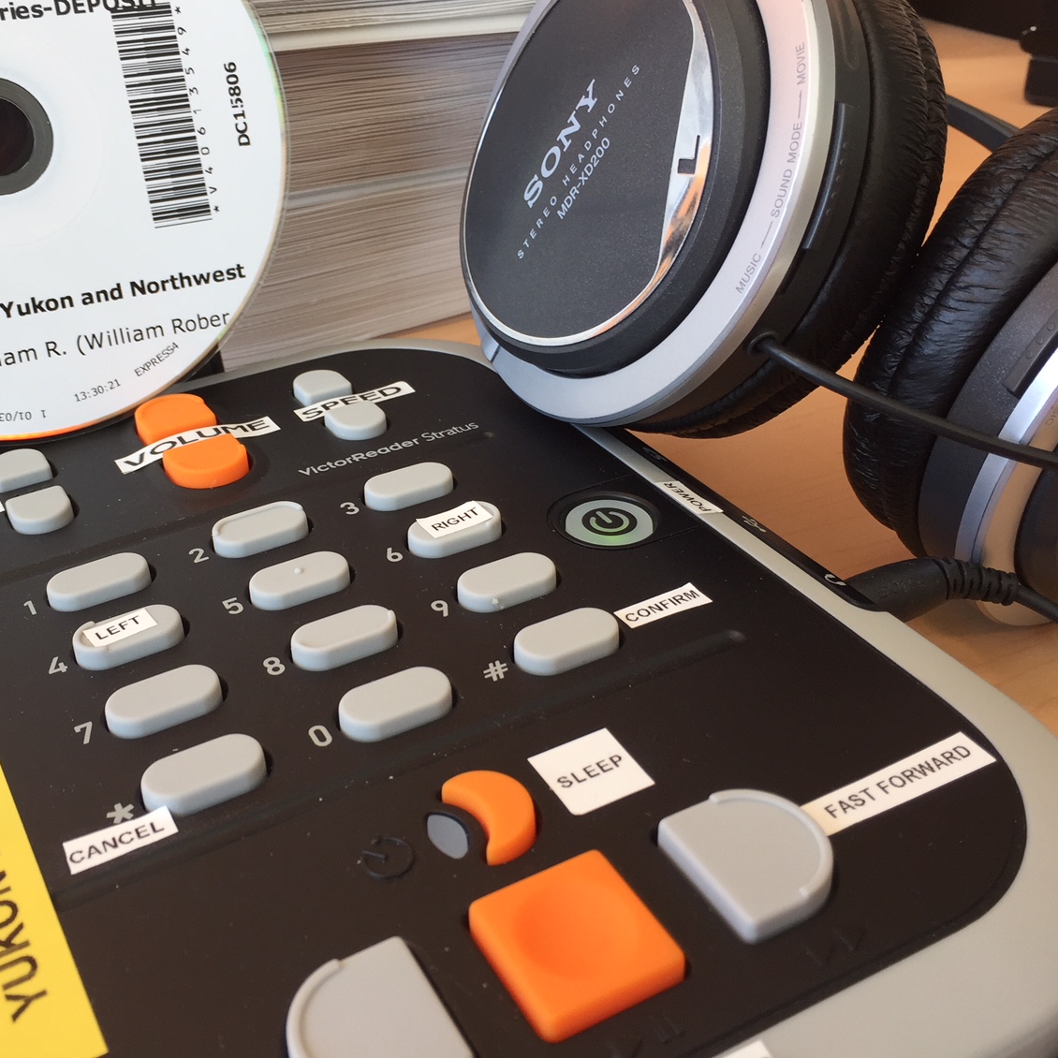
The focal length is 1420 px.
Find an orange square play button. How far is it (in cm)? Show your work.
Pixel: (574, 946)
Endpoints: (470, 918), (683, 975)
Span in pixels = sqrt((683 - 470)^2 + (975 - 918)^2) = 220 px
Physical span: about 2.7 cm
Depth = focal length * physical span / span in pixels = 1420 * 2.7 / 220 = 17.4 cm
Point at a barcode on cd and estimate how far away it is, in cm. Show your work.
Pixel: (161, 114)
Endpoints: (140, 7), (183, 221)
Span in pixels = sqrt((183 - 140)^2 + (221 - 7)^2) = 218 px
Physical span: about 4.3 cm
Depth = focal length * physical span / span in pixels = 1420 * 4.3 / 218 = 28.0 cm
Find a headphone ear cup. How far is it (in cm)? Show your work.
Pixel: (874, 201)
Endpoints: (763, 421), (915, 13)
Span in pixels = sqrt((915 - 763)^2 + (421 - 13)^2) = 435 px
Physical span: about 7.1 cm
Depth = focal length * physical span / span in pixels = 1420 * 7.1 / 435 = 23.2 cm
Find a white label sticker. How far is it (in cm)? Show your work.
Pixel: (900, 784)
Endpoints: (814, 818), (983, 748)
Span in pixels = sqrt((983 - 814)^2 + (818 - 748)^2) = 183 px
Physical span: about 2.5 cm
Depth = focal length * physical span / span in pixels = 1420 * 2.5 / 183 = 19.4 cm
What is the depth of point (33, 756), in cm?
20.7
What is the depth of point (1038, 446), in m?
0.222
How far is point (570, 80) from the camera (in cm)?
27.4
